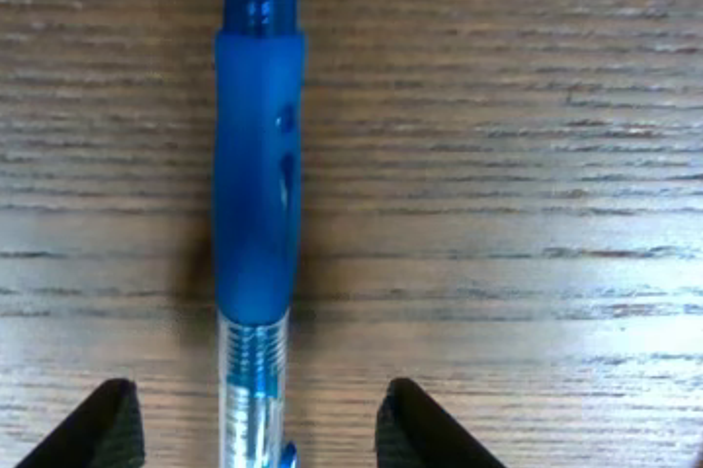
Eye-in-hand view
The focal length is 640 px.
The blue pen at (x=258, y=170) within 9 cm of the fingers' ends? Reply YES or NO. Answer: YES
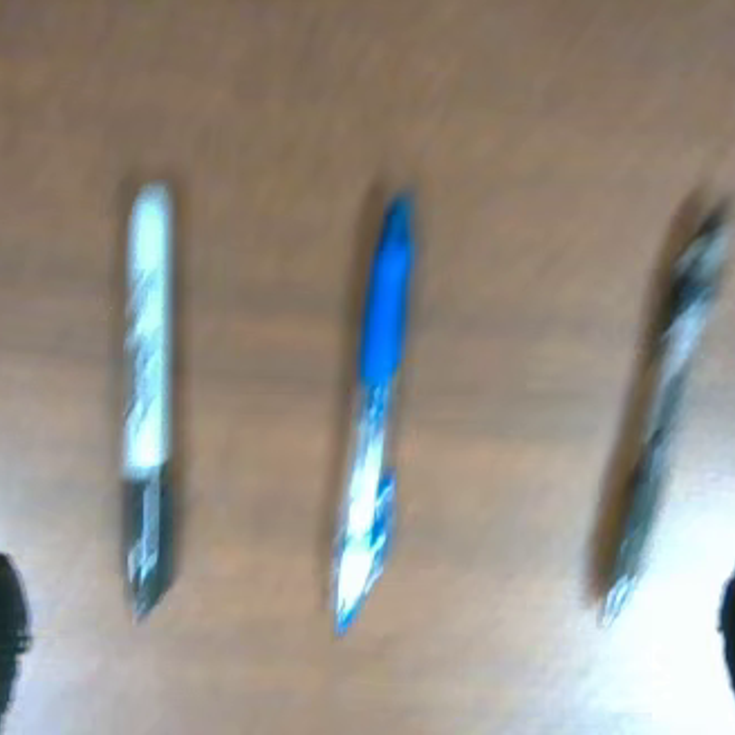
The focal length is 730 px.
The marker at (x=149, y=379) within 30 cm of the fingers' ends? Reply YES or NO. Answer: YES
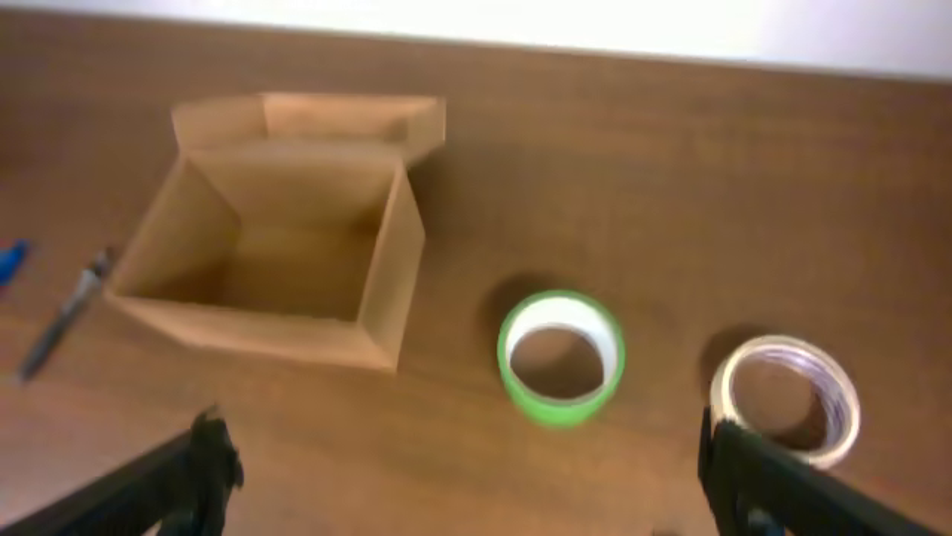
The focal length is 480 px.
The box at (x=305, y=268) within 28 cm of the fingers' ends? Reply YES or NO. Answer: NO
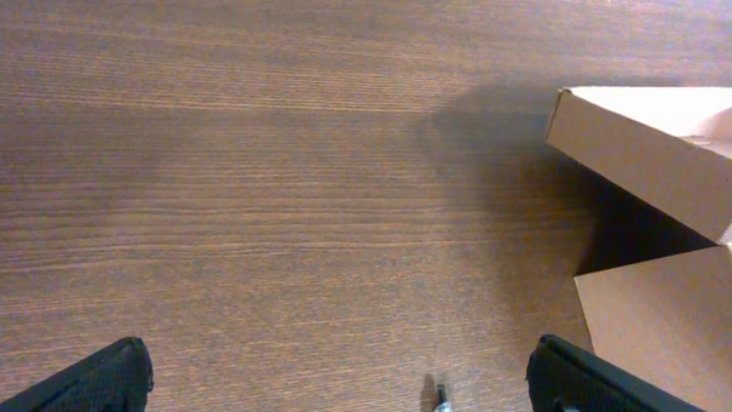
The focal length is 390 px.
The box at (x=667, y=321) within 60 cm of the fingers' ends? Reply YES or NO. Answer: YES
